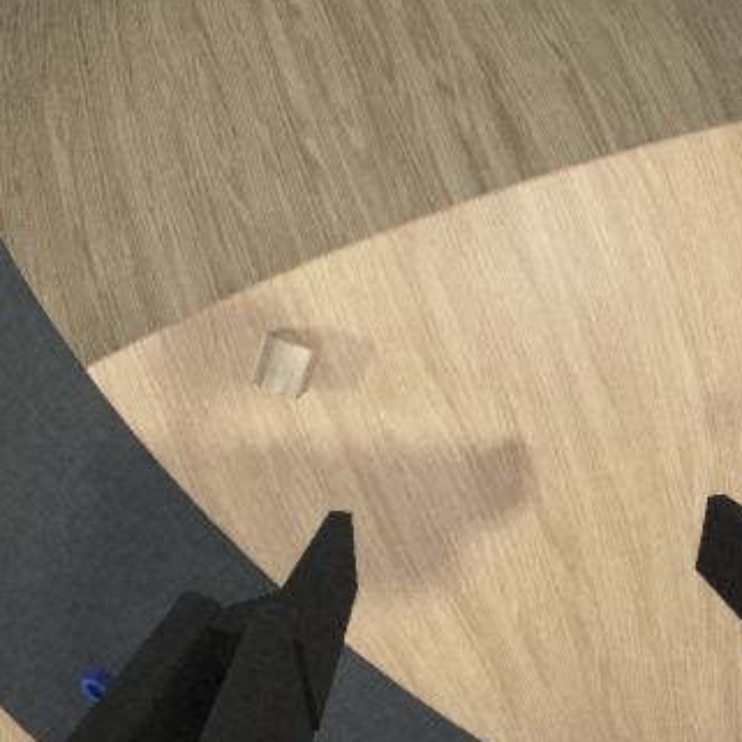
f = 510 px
Input: How far is the nut from the end effector fingertips?
Options: 18.6 cm | 35.5 cm | 67.9 cm
Output: 35.5 cm
Input: How far is the block from the end effector fingertips?
Options: 7.6 cm | 27.8 cm | 53.2 cm | 14.5 cm
Output: 14.5 cm
